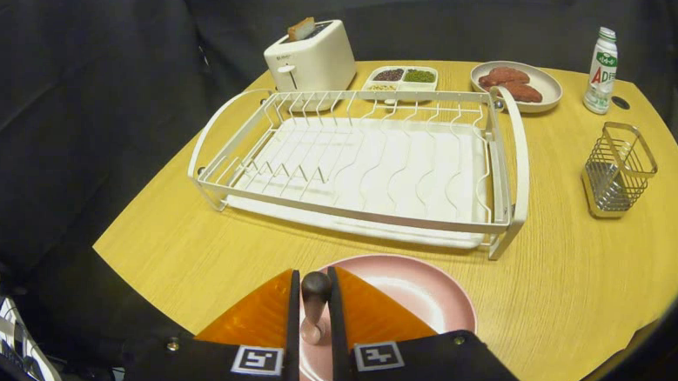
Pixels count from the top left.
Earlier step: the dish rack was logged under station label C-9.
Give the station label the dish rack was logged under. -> C-9
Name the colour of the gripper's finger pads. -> Orange
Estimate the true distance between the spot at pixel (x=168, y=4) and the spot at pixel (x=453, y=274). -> 112.5 centimetres
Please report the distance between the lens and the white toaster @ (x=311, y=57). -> 45.3 centimetres
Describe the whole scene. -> A gripper with two fingers is over a pink plate on a light wooden table, with a white dish rack just beyond it. Further back are a toaster with bread in it, a divided dish of small foods, a bowl holding reddish-brown items and a white bottle, with a wire basket off to the right. Dark fabric surrounds the table.
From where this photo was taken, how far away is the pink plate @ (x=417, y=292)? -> 25.4 centimetres
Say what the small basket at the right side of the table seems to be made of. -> Metal wire
